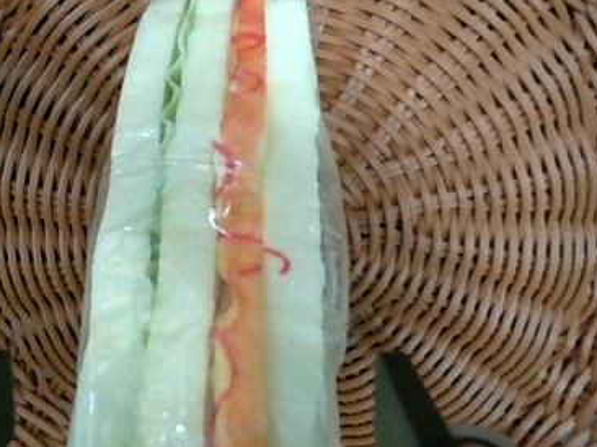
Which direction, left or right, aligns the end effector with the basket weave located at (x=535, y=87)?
right
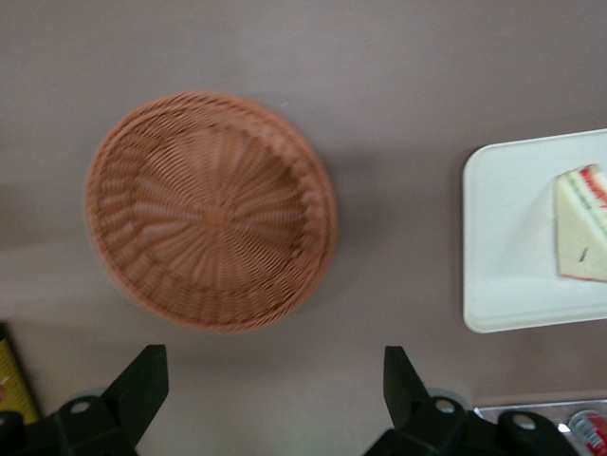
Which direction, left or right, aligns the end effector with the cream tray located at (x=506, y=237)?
right
